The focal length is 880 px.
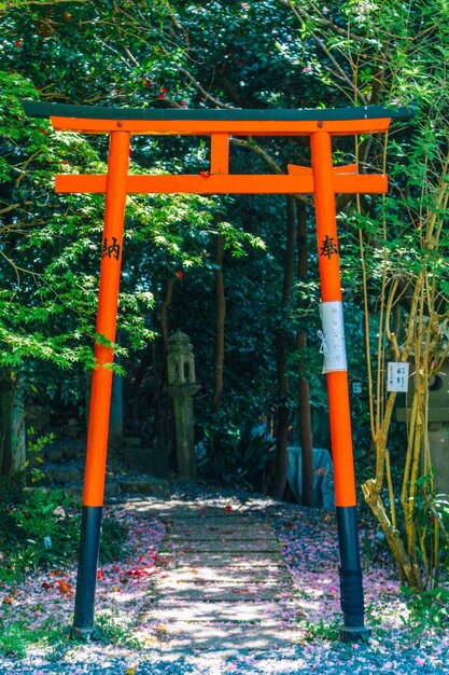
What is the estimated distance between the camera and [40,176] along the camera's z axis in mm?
5602

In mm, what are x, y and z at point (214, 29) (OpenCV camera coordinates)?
(-88, -2791, 7965)

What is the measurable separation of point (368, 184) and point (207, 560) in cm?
302

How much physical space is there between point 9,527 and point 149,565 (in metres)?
1.07

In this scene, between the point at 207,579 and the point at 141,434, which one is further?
the point at 141,434

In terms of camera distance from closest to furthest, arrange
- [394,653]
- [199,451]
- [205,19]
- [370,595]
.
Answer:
[394,653] → [370,595] → [205,19] → [199,451]

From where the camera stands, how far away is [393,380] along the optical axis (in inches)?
213

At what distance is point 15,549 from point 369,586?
2.49 metres

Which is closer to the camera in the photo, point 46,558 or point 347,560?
point 347,560

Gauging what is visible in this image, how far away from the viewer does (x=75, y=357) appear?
4582 mm

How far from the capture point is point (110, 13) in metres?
6.86

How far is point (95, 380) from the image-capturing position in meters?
4.70

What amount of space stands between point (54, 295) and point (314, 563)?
9.45ft

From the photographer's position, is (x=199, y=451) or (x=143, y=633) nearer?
(x=143, y=633)

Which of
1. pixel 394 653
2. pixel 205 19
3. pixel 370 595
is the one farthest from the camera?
pixel 205 19

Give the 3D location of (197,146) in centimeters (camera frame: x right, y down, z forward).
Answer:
(-26, -185, 848)

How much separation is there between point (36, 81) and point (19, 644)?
404cm

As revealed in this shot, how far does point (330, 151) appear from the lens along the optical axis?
486 centimetres

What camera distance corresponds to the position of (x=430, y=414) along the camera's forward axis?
21.0ft

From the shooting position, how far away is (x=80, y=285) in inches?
204

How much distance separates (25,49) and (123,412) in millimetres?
6464

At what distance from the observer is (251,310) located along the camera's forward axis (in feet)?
37.1

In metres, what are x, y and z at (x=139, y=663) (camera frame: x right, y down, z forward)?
(-0.41, 1.57, 4.23)
